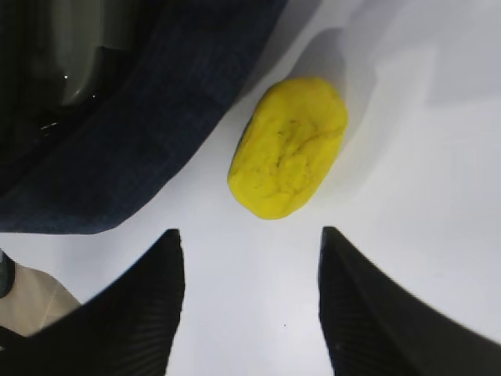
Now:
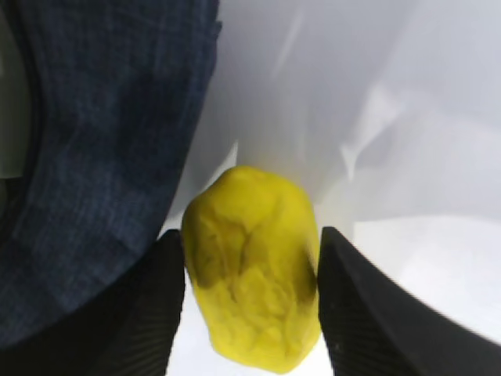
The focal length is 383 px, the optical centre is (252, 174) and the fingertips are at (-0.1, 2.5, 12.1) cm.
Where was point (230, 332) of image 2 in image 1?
[260, 181]
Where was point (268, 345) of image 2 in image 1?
[277, 201]
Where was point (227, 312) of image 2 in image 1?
[267, 169]
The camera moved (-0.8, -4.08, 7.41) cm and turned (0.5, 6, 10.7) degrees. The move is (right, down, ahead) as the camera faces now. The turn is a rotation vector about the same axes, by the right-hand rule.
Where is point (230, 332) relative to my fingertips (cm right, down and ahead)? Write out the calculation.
In image 1: (260, 181)
Lens distortion: small
Corrected for the turn = (260, 181) rotated by (-0.5, -6, -10.7) degrees = (222, 186)
Parallax in y = 186 − 332 = -146 px
Pixels from centre = 186 − 174 = 12 px
Depth = (focal length × move down − pixels from centre × move ahead) / parallax = (383 × (-4.08) − 12 × 7.41) / (-146) = (-1562.64 − 88.92) / (-146) = -1651.56 / (-146) = 11.3 cm
Right of the camera = (x − centre x) × depth / focal length = (230 − 252) × 11.3 / 383 = -0.6 cm
Down from the camera = (y − centre y) × depth / focal length = (332 − 174) × 11.3 / 383 = 4.7 cm
From the fingertips = (right, down, depth) − fingertips = (-0.6, 4.7, 11.3) − (-0.1, 2.5, 12.1) = (-0.5, 2.2, -0.8) cm
Is that point where the fingertips would close? maybe
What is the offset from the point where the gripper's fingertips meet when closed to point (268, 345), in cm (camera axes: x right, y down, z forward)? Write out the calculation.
In image 1: (277, 201)
Lens distortion: small
Corrected for the turn = (277, 201) rotated by (-0.5, -6, -10.7) degrees = (242, 203)
Parallax in y = 203 − 345 = -142 px
Pixels from centre = 203 − 174 = 29 px
Depth = (focal length × move down − pixels from centre × move ahead) / parallax = (383 × (-4.08) − 29 × 7.41) / (-142) = (-1562.64 − 214.89) / (-142) = -1777.53 / (-142) = 12.5 cm
Right of the camera = (x − centre x) × depth / focal length = (268 − 252) × 12.5 / 383 = 0.5 cm
Down from the camera = (y − centre y) × depth / focal length = (345 − 174) × 12.5 / 383 = 5.6 cm
From the fingertips = (right, down, depth) − fingertips = (0.5, 5.6, 12.5) − (-0.1, 2.5, 12.1) = (0.6, 3.1, 0.4) cm
Is that point where the fingertips would close? no
